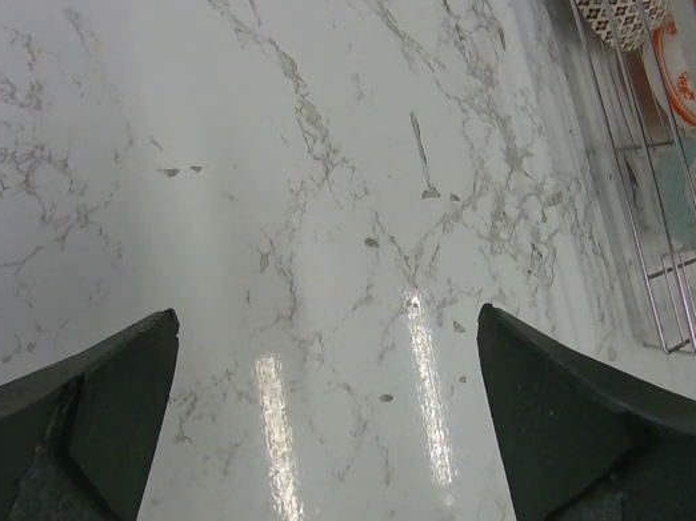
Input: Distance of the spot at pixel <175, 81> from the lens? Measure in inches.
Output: 10.9 in
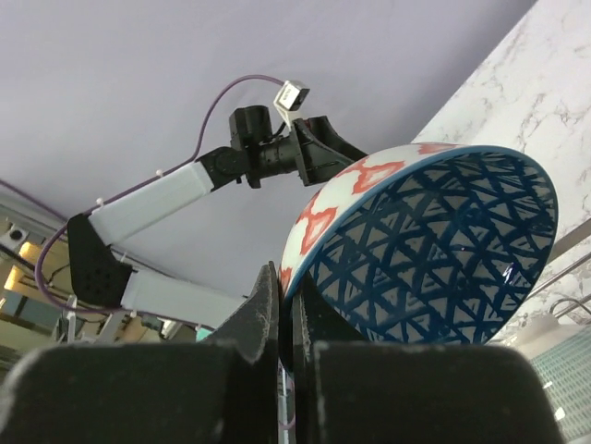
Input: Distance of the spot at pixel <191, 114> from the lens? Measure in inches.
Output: 28.8 in
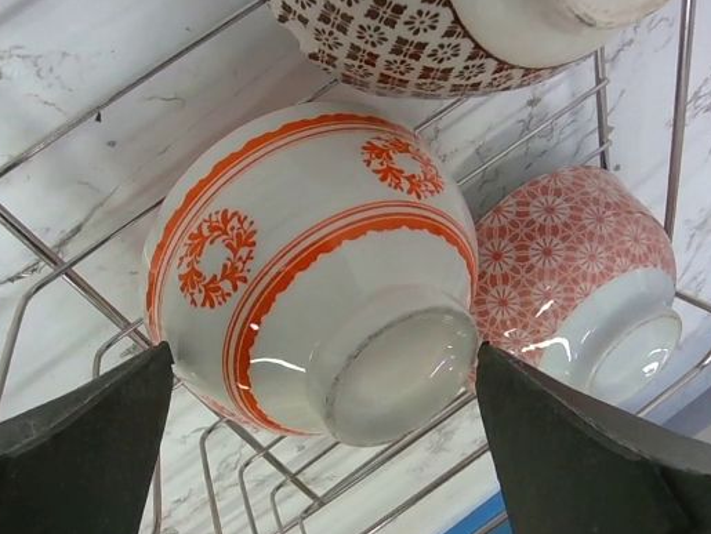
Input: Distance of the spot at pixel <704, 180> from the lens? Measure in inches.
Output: 12.9 in
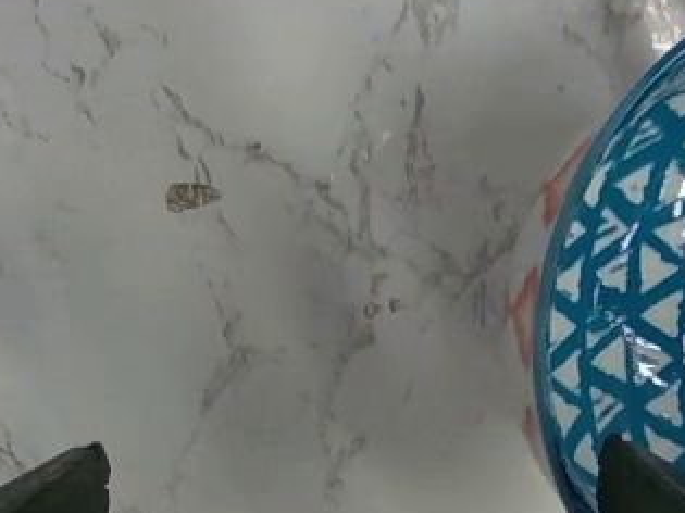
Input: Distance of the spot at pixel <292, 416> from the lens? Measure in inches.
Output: 7.2 in
